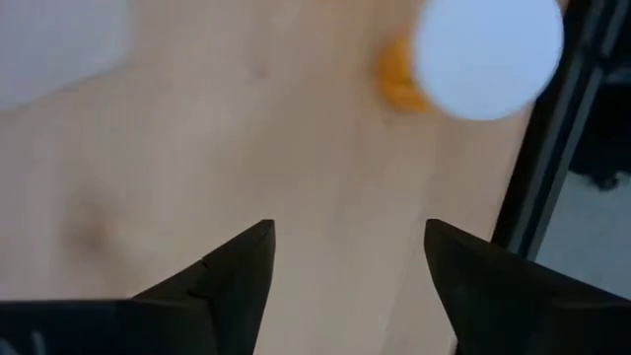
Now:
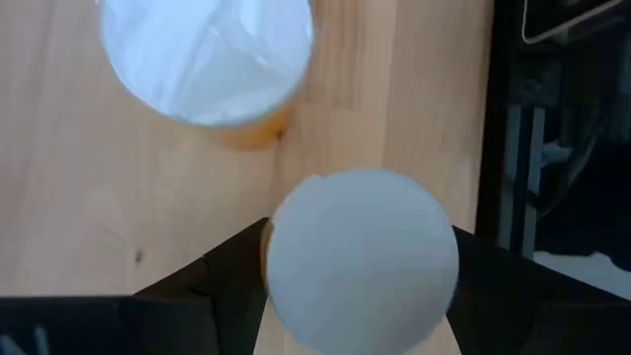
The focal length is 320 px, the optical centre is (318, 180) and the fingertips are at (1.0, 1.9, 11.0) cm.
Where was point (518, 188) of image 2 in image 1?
[590, 51]
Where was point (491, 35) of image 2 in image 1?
out of view
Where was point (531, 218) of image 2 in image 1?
[595, 80]
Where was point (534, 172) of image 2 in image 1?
[611, 37]
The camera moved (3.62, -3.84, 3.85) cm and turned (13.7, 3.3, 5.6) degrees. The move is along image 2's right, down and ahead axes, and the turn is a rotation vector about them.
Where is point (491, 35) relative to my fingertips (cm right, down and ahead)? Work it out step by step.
Match in image 1: out of view, so can't triangulate
Depth ≈ 15.7 cm
Right of the camera = (x − centre x) × depth ÷ focal length = (491 − 318) × 15.7 ÷ 320 = 8.5 cm
Down from the camera = (y − centre y) × depth ÷ focal length = (35 − 180) × 15.7 ÷ 320 = -7.1 cm
Offset = (right, down, depth) − fingertips = (8.5, -7.1, 15.7) − (1.0, 1.9, 11.0) = (7.5, -9.0, 4.7) cm
Between the fingers? no
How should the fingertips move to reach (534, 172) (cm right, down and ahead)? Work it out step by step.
Match in image 1: (611, 37)
Lens distortion: small
Corrected for the turn = (611, 37) rotated by (-13.7, -3.3, -5.6) degrees = (548, 103)
Shift in y = 103 − 172 = -69 px
Pixels from centre = 103 − 180 = -77 px
Depth = (focal length × move down − pixels from centre × move ahead) ÷ shift = (320 × (-3.84) − (-77) × 3.85) ÷ (-69) = (-1228.8 − (-296.45)) ÷ (-69) = -932.35 ÷ (-69) = 13.5 cm
Right of the camera = (x − centre x) × depth ÷ focal length = (534 − 318) × 13.5 ÷ 320 = 9.1 cm
Down from the camera = (y − centre y) × depth ÷ focal length = (172 − 180) × 13.5 ÷ 320 = -0.3 cm
Offset = (right, down, depth) − fingertips = (9.1, -0.3, 13.5) − (1.0, 1.9, 11.0) = (8.1, -2.2, 2.5) cm
Between the fingers? no
